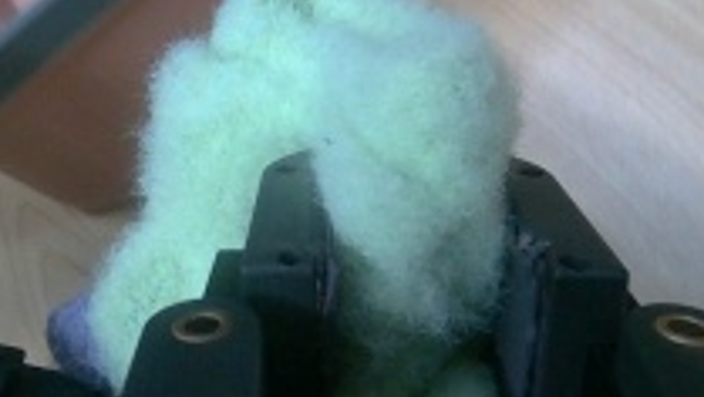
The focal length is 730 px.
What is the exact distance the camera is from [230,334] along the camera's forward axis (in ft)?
0.22

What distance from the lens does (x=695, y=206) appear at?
0.20 meters

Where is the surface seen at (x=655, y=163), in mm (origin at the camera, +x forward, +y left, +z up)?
(204, -84, 10)

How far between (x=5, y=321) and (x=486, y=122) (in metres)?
0.23

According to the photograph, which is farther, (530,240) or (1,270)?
(1,270)

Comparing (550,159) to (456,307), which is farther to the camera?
(550,159)

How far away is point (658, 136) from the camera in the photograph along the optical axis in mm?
207

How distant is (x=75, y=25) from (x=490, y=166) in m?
0.15

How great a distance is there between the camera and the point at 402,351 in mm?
85

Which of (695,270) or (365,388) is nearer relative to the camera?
(365,388)

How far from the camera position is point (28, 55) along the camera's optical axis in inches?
7.65

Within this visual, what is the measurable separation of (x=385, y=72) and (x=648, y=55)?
163mm

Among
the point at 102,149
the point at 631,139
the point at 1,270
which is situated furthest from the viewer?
the point at 1,270

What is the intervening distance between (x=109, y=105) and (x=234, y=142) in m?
0.15

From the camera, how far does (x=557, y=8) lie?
237 millimetres

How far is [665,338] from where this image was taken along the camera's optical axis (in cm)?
7.0

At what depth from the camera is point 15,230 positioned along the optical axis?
0.922 ft

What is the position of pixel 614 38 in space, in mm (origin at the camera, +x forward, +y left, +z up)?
(225, -80, 49)

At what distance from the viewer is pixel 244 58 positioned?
0.09m

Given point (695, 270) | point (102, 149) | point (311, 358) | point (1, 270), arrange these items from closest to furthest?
point (311, 358), point (695, 270), point (102, 149), point (1, 270)

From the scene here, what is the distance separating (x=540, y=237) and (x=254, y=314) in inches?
1.25

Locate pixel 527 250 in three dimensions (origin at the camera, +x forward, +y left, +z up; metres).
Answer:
(0.081, -0.019, -0.006)
